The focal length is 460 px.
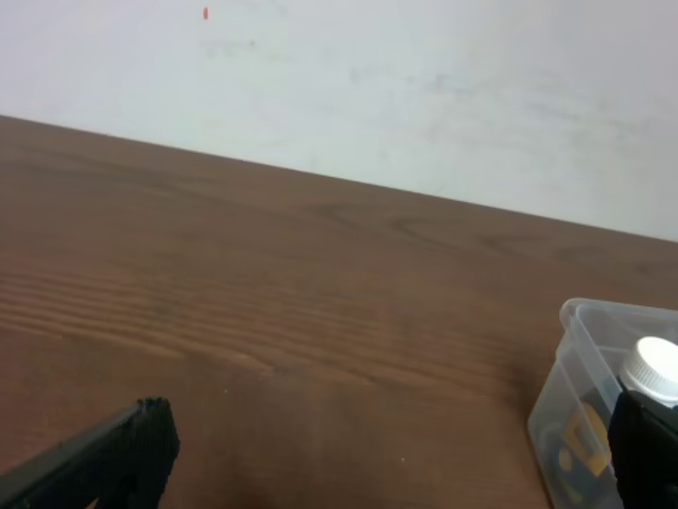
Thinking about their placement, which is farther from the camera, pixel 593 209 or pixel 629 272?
pixel 593 209

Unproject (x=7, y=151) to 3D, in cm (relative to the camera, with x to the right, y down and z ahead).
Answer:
(-36.1, -11.2, 53.5)

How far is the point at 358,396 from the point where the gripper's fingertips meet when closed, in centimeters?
22.4

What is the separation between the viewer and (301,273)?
0.42m

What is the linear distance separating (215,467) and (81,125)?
0.50 m

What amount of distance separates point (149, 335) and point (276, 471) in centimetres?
13.8

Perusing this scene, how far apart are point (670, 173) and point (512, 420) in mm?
432

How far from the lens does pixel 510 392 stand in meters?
0.33

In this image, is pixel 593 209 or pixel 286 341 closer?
pixel 286 341

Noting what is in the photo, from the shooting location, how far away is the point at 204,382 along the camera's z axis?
1.003ft

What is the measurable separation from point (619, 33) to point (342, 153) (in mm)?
336

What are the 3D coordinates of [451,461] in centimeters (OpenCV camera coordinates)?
(7.0, 12.8, 27.7)

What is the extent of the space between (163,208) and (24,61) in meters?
0.27

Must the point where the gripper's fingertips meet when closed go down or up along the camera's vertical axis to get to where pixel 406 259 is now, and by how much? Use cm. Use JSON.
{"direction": "up", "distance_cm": 2.9}

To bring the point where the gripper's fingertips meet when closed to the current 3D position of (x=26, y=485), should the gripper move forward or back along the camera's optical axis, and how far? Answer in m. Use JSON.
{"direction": "back", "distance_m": 0.031}

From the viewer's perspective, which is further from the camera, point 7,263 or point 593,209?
point 593,209

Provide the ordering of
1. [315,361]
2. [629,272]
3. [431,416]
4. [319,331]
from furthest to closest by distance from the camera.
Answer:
[629,272], [319,331], [315,361], [431,416]

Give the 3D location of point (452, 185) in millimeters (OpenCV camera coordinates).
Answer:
(147, -88, 578)

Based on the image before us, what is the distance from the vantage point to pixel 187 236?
446 mm

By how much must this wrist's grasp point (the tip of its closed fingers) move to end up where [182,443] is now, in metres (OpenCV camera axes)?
(-0.096, 0.073, 0.173)

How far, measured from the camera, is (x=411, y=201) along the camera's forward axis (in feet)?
1.92

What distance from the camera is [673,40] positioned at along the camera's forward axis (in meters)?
0.46

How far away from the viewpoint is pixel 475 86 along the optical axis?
0.51 m

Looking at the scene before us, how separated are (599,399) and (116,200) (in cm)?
46.1

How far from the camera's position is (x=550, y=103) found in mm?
512

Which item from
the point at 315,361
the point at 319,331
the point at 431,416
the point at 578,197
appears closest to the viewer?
the point at 431,416

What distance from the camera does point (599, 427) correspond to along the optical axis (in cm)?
21.6
